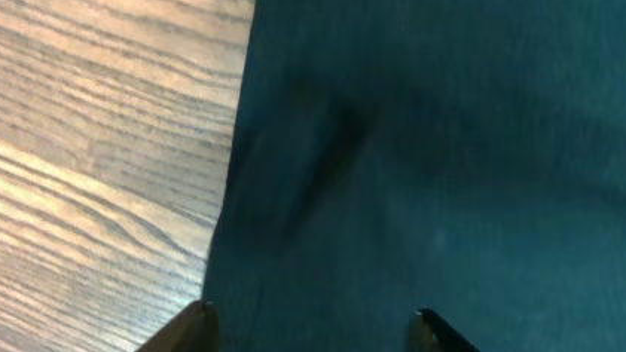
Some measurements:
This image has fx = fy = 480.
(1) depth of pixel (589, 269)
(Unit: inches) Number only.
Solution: 6.3
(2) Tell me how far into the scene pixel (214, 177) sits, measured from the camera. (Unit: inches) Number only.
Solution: 6.6
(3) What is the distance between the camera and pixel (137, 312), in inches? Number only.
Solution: 7.2
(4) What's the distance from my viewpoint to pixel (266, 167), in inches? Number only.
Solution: 6.5
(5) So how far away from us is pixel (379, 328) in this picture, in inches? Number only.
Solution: 6.8
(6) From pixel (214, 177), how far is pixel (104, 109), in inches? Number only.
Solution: 1.8
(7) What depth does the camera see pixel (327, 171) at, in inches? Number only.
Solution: 6.4
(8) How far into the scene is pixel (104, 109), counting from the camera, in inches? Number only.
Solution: 6.6
